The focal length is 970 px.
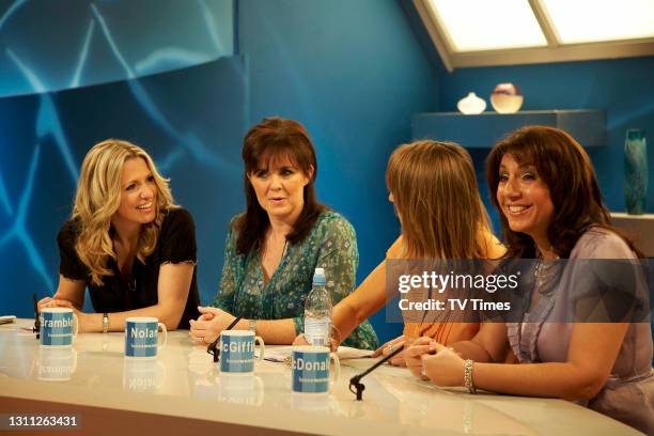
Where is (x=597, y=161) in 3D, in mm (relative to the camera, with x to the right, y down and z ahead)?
(1508, -312, 5375)

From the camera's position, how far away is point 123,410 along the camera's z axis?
6.68 feet

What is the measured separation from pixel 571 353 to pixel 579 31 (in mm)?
3533

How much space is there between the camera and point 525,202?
2.46 meters

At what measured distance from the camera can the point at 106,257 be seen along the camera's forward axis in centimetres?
353

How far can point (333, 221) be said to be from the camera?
10.9 ft

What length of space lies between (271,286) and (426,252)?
784 mm

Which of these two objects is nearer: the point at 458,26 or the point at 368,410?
the point at 368,410

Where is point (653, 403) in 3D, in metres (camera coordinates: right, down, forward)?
(0.79, 0.45, 2.33)

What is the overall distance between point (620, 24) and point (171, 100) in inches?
97.3

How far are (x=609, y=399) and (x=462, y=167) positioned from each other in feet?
2.50

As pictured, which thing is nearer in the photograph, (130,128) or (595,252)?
(595,252)

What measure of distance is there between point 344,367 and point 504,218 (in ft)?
1.95

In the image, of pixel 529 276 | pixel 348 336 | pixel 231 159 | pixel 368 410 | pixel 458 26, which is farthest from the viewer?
pixel 458 26

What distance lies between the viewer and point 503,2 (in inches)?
220

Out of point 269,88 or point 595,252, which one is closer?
point 595,252

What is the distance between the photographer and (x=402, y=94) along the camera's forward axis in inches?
231

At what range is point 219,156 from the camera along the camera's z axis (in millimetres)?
4734

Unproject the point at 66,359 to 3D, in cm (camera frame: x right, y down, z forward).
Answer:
(-70, 38, 262)

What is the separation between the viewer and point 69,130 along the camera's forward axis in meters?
4.85

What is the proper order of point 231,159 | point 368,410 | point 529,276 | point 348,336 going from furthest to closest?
1. point 231,159
2. point 348,336
3. point 529,276
4. point 368,410

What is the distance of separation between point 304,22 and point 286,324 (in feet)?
8.10

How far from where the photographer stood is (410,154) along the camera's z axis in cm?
276
